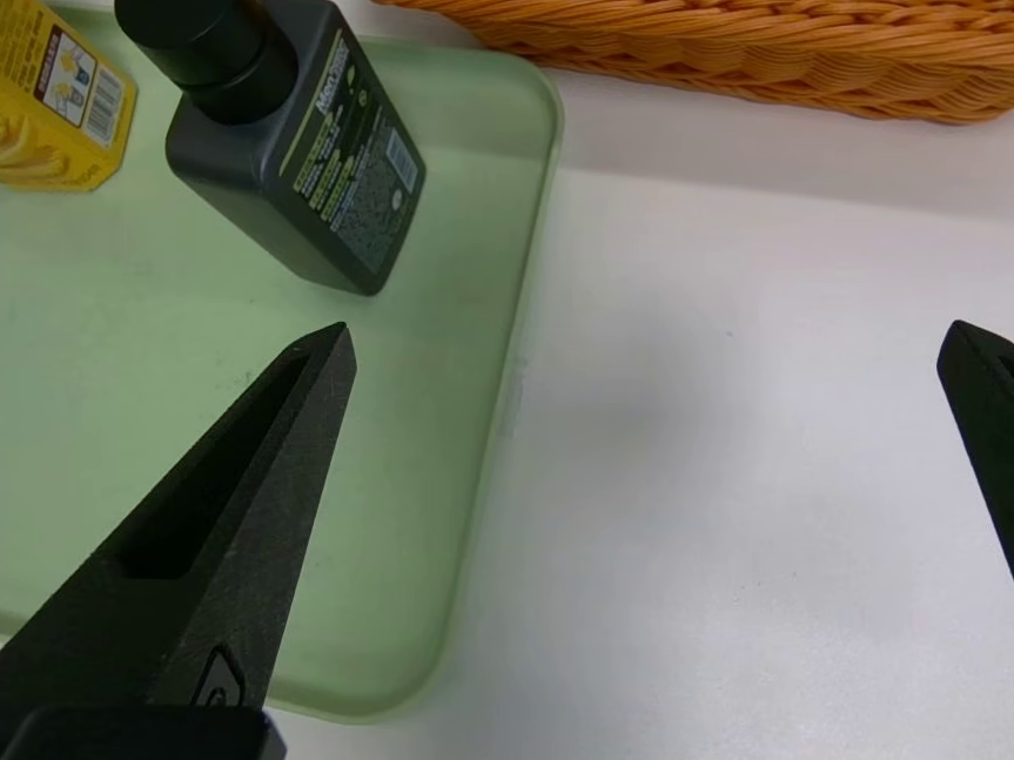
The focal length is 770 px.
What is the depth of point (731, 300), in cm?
30.3
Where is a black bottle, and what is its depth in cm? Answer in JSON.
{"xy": [287, 141], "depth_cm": 21.9}
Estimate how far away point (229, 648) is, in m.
0.075
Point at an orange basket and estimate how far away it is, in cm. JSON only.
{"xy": [919, 35], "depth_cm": 22.8}
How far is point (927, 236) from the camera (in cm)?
30.4
